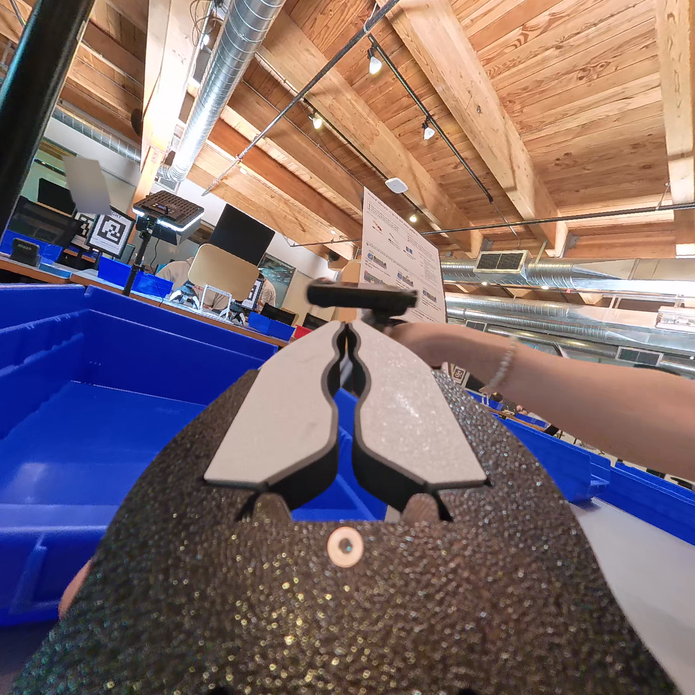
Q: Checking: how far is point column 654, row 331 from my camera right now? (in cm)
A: 461.9 cm
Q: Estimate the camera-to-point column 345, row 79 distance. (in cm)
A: 303.9 cm
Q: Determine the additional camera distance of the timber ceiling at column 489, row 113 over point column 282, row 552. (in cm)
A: 256.8 cm
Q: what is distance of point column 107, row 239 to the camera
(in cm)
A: 199.9 cm
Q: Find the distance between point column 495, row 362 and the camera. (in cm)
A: 30.4 cm
